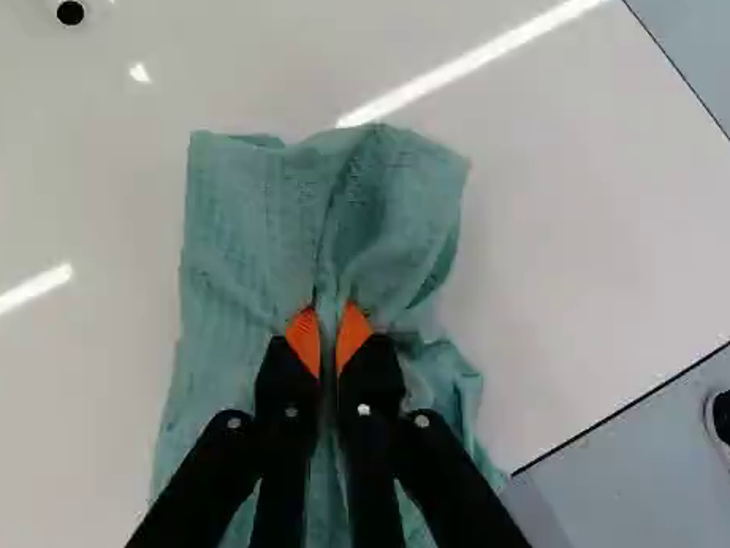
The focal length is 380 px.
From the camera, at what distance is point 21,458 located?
192 mm

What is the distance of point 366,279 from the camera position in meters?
0.155

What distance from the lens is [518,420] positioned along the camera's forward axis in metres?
0.212

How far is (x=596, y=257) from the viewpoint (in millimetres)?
223

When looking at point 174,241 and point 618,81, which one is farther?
point 618,81

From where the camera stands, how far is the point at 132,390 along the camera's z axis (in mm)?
200

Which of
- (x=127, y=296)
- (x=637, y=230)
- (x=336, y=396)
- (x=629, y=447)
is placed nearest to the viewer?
(x=336, y=396)

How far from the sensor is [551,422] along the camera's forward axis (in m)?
0.213

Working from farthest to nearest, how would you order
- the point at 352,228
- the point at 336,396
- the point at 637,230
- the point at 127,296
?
1. the point at 637,230
2. the point at 127,296
3. the point at 352,228
4. the point at 336,396

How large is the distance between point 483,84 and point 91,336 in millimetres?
274

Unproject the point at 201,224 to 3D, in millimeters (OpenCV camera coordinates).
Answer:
(-73, -23, 162)

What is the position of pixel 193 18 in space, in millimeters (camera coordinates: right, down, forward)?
(-110, -164, 224)

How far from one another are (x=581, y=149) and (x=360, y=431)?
8.13 inches

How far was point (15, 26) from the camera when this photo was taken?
0.216 m

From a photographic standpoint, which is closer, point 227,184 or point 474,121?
point 227,184

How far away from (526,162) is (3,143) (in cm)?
32.0

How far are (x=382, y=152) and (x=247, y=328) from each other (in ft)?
0.313

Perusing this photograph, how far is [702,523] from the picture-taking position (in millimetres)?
965

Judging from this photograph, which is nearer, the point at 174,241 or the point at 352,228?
the point at 352,228

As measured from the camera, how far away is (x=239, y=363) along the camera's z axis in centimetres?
15.9

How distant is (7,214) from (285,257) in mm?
193

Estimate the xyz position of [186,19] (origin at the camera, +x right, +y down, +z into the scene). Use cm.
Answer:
(-11.5, -16.3, 22.3)

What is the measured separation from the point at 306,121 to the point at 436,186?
0.340 feet
